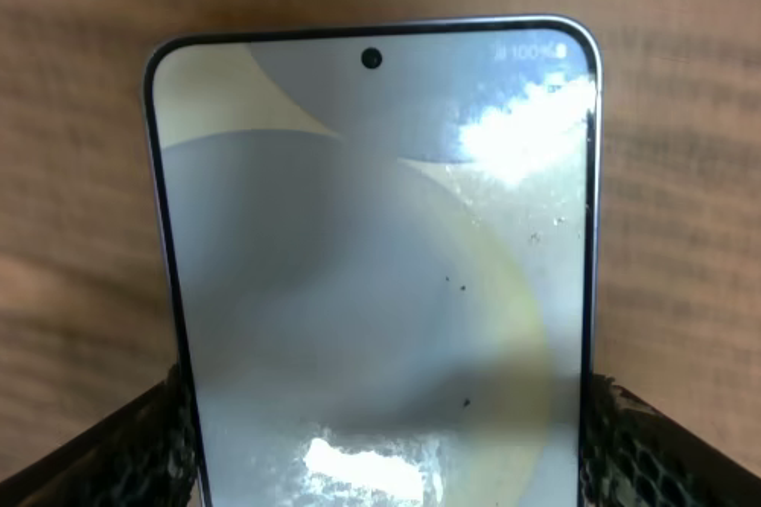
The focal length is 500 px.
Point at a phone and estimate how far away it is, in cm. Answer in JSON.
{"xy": [375, 154], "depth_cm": 8.5}
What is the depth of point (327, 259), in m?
0.088
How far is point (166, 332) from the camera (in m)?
0.097
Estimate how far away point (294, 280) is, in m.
0.089
